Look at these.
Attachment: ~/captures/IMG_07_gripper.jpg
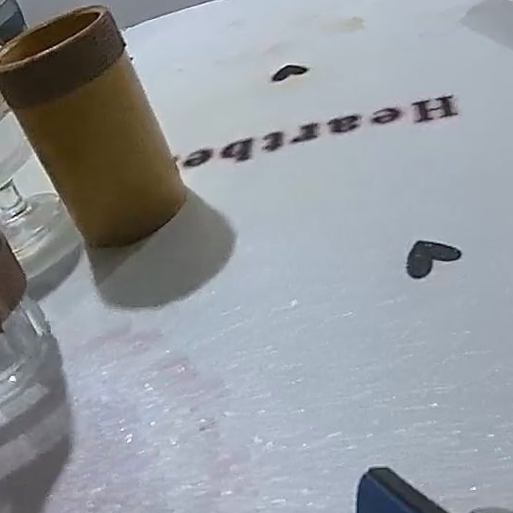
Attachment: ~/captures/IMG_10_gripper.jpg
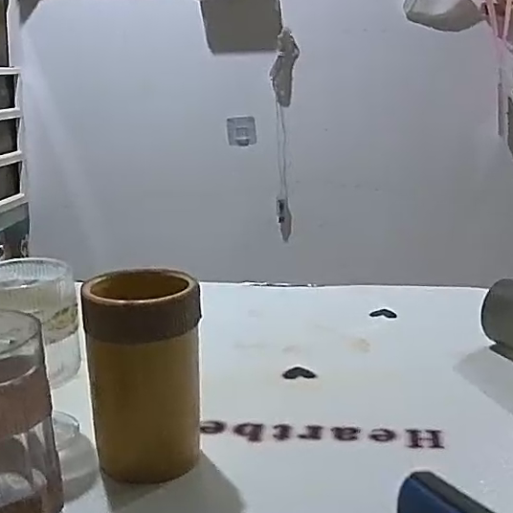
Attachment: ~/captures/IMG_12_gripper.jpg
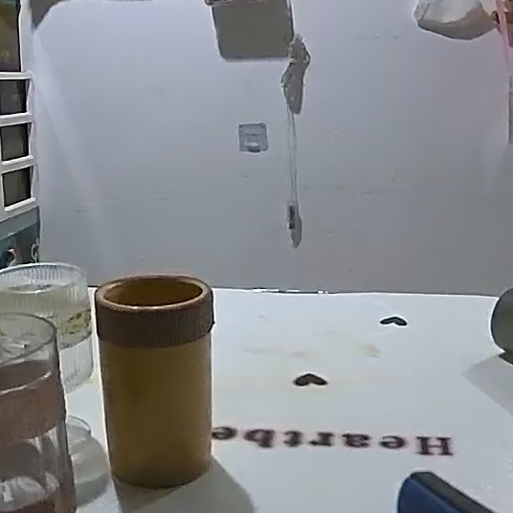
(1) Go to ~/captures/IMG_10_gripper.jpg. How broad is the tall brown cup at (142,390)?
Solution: about 0.066 m
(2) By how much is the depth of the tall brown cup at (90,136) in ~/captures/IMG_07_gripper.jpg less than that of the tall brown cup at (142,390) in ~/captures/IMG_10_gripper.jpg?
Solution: 0.057 m
